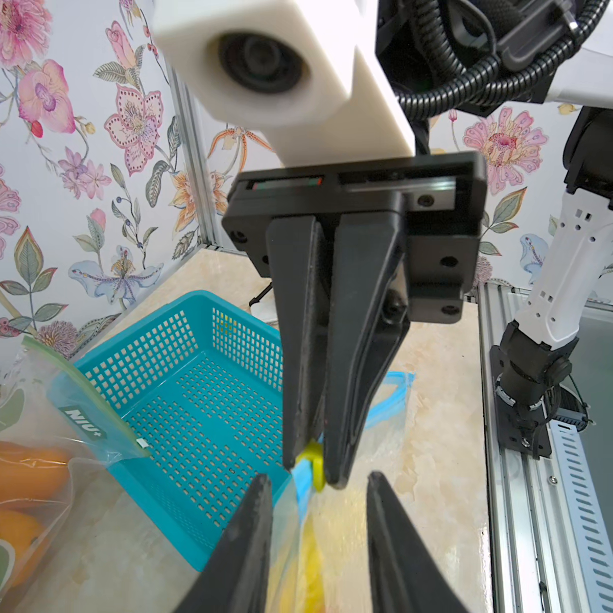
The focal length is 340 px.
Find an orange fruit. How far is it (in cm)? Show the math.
Location: (14, 526)
Edges: (6, 508), (33, 571)
Size in pixels = √((33 − 6)² + (571 − 508)²) = 69 px
True size ≈ 7.1 cm
Distance = focal length × true size / size in pixels = 340 × 7.1 / 69 = 35.0 cm
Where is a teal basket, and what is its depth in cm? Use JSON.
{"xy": [187, 373], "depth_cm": 59.4}
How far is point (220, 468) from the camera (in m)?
0.470
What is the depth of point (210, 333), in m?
0.621
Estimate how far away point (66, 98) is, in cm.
56.5
